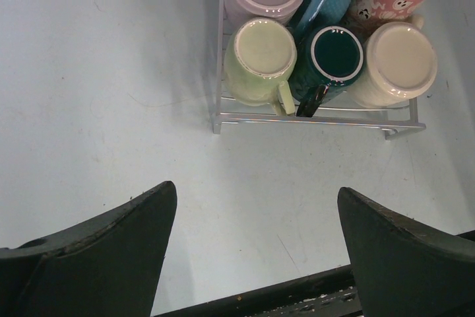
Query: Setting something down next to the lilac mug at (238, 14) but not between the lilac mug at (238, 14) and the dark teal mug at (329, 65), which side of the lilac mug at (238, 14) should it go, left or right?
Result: left
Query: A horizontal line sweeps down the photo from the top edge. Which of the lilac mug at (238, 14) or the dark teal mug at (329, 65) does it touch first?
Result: the lilac mug
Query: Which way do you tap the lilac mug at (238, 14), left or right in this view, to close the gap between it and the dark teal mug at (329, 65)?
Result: right
